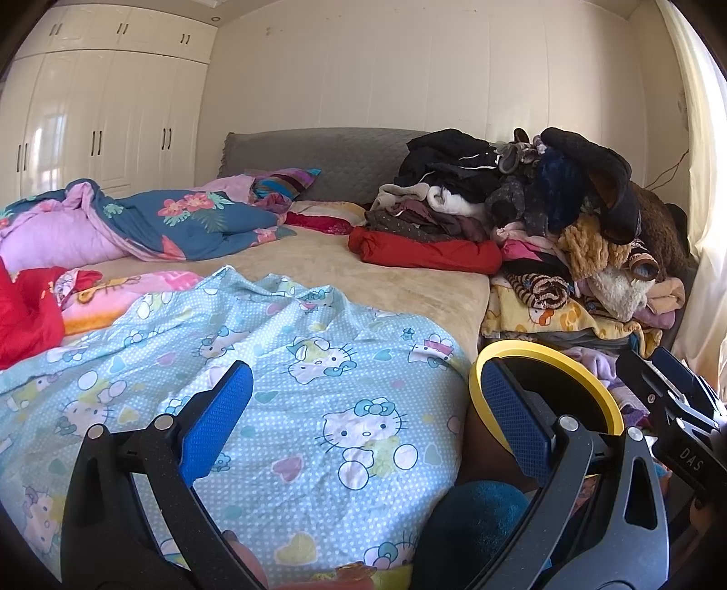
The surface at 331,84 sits 1672 millimetres from the camera.
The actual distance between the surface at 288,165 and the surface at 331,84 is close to 736 millimetres.
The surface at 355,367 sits 403 millimetres from the camera.
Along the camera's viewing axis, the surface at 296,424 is 280 millimetres out.
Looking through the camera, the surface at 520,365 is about 416 millimetres away.
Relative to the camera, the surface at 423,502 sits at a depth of 210 millimetres.
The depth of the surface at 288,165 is 1752 millimetres.
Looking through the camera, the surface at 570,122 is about 1150 millimetres away.
